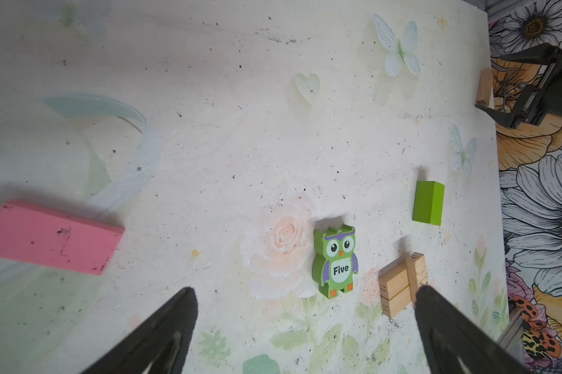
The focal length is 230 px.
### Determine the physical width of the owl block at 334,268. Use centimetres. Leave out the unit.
5.4

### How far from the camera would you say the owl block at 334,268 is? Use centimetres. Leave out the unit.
25.3

